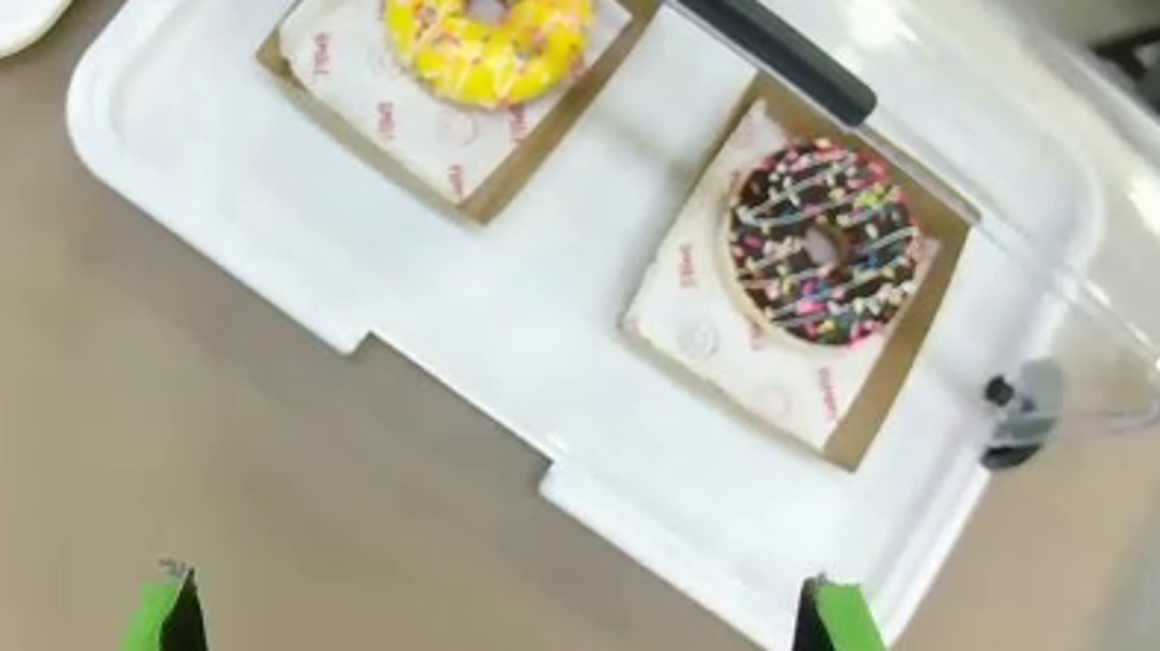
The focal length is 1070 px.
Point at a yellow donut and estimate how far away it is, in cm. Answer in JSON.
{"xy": [478, 60], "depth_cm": 46.3}
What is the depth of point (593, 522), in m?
0.46
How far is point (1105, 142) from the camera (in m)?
0.33
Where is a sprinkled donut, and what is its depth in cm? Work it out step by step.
Position in the image: (817, 228)
Opposite edges: (776, 154), (867, 336)
Span in pixels = √((867 - 776)² + (336 - 154)²) = 203 px
Physical span ≈ 9.2 cm
Depth = focal length · physical span / span in pixels = 1070 · 9.2 / 203 = 48.5 cm
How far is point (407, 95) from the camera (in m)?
0.49
